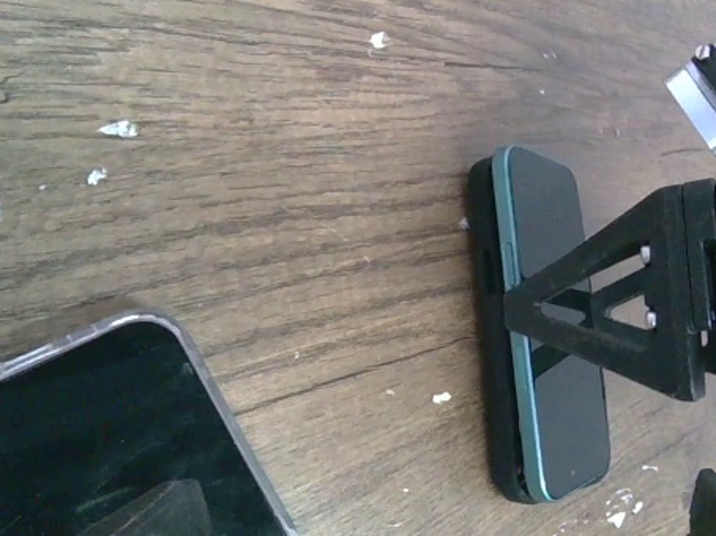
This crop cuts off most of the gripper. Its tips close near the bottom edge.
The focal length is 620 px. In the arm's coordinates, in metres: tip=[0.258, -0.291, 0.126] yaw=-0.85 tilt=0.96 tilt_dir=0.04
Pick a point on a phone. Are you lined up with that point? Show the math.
Phone: at (544, 394)
Going straight down, the gripper lands at: (181, 487)
Error right in the picture ≈ 0.132 m
Error up in the picture ≈ 0.032 m
Picture right, in the arm's axes = (cos(yaw), sin(yaw)) = (cos(-0.85), sin(-0.85)) = (0.660, -0.751)
Picture up, in the arm's axes = (-sin(yaw), cos(yaw)) = (0.751, 0.660)
Move = error right × picture right + error up × picture up = 0.132 × (0.660, -0.751) + 0.032 × (0.751, 0.660) = (0.111, -0.078) m
New position = tip + move = (0.258, -0.291) + (0.111, -0.078) = (0.369, -0.369) m
Length of the move = √(0.111² + (-0.078)²) = 0.136 m
Lined up (within 0.02 m)? 0.136 ≥ 0.02, so no
